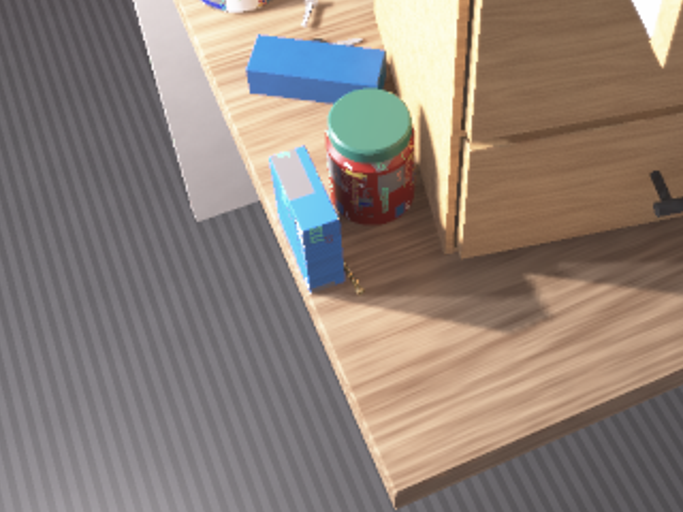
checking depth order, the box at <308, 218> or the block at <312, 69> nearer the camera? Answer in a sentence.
Of the box at <308, 218> and the block at <312, 69>, the lower depth value goes to the box.
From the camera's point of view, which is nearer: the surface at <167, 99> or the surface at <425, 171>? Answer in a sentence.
Measured from the camera, the closer of the surface at <167, 99> and the surface at <425, 171> is the surface at <425, 171>.
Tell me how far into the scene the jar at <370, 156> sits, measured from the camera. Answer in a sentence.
From where the picture was taken, the jar at <370, 156> is about 30.2in away.
